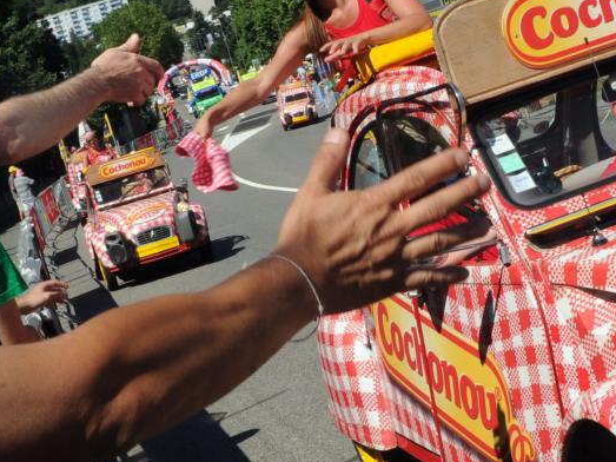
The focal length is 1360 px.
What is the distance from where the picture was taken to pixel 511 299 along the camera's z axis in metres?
4.52

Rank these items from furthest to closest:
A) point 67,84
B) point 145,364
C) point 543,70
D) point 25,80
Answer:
point 25,80
point 543,70
point 67,84
point 145,364

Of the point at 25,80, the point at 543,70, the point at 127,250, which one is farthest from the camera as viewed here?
the point at 25,80

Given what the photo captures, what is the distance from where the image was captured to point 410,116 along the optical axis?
5061 millimetres

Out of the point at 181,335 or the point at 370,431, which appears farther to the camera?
the point at 370,431

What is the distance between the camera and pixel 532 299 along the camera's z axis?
4.40 m

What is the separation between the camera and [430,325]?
5.18 m

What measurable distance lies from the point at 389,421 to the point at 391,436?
3.3 inches

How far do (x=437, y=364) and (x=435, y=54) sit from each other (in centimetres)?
119

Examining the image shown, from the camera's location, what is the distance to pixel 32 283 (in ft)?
30.2

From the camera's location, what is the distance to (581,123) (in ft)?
15.4

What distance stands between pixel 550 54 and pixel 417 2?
59.5 inches

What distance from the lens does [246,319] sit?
1.88 metres

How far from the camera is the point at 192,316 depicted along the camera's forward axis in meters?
1.85

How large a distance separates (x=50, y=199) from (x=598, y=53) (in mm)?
18846

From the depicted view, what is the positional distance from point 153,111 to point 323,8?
4448cm

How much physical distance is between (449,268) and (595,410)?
1.85 meters

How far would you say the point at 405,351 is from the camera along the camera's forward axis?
5571mm

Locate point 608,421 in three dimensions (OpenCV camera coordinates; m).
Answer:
(0.82, 0.52, 3.62)

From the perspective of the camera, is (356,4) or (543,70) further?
(356,4)

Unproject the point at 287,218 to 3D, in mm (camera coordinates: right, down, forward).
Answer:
(-28, -18, 2034)

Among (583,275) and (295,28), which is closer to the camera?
(583,275)

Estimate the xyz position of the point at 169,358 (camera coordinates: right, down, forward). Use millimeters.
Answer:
(-179, 168, 1813)
